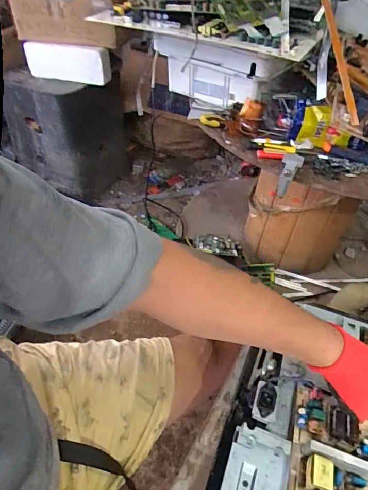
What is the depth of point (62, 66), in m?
1.11
